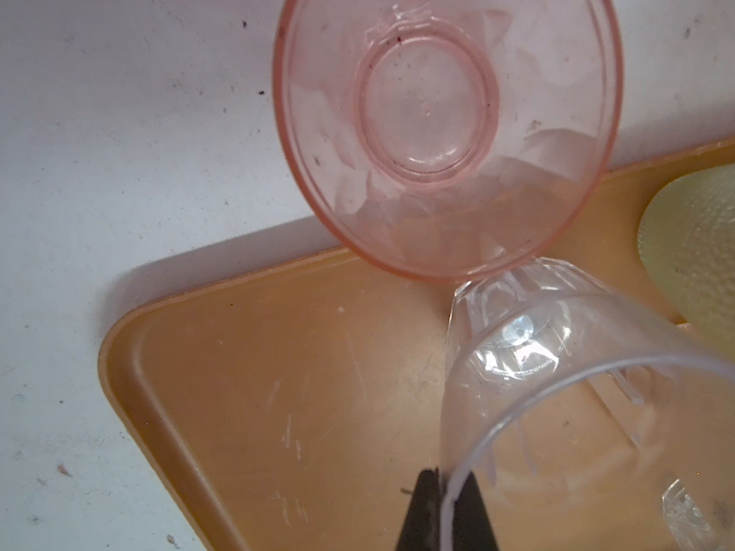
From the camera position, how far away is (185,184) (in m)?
0.17

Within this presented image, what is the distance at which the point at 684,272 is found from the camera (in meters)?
0.12

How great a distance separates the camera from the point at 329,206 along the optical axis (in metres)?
0.09

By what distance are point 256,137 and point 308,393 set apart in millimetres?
108

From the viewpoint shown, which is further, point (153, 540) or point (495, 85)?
point (153, 540)

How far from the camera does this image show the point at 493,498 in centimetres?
12.7

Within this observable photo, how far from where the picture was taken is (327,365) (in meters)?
0.19

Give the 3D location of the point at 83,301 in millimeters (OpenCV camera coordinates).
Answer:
(-112, 10, 186)

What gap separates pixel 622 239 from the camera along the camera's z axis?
0.16 m

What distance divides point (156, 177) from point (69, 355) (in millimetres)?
87

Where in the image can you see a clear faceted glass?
(606, 444)

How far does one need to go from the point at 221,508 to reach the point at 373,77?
0.21 meters

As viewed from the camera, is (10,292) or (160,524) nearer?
(10,292)

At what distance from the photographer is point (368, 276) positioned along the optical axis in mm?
172

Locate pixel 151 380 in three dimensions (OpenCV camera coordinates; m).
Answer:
(-0.092, 0.043, 0.195)

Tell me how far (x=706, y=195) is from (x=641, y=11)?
0.07m

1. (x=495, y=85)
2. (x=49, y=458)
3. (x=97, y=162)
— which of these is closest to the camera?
(x=495, y=85)

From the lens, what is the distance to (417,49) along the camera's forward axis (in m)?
0.14
